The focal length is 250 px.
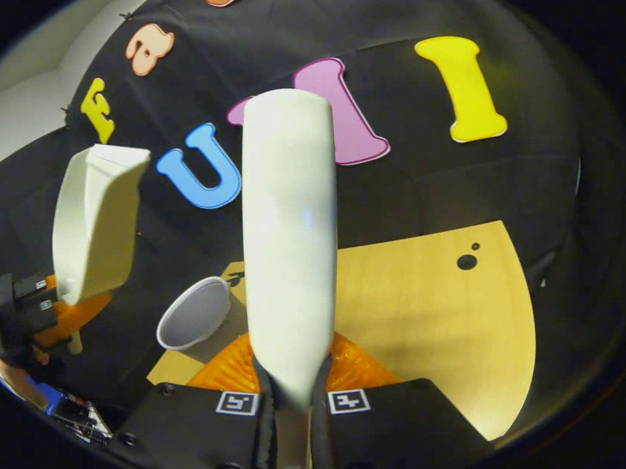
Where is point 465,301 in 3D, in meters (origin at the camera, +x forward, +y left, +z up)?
(0.449, -0.352, -0.171)

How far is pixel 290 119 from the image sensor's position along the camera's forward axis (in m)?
0.080

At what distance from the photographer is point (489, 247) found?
52.7cm

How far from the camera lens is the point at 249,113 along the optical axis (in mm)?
84

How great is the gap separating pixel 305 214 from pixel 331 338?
6.2cm

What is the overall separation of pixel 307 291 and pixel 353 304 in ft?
1.811

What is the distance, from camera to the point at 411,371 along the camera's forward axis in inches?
14.79

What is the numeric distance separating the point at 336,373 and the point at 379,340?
0.457 m

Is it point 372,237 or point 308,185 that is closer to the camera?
point 308,185

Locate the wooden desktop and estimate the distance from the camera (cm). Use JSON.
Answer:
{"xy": [435, 315], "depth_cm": 46.1}

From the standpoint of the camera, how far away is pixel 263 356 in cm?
8.9

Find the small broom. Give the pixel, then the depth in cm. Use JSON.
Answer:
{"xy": [289, 240], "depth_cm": 8.3}

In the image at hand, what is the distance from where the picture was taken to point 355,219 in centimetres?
68.2

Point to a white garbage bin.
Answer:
(193, 313)

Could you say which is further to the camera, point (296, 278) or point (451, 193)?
point (451, 193)

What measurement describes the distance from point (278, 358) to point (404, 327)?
479 mm

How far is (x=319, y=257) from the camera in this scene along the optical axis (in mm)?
87

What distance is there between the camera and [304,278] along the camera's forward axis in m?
0.086

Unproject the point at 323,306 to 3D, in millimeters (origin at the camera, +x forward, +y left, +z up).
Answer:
(90, -5, -32)
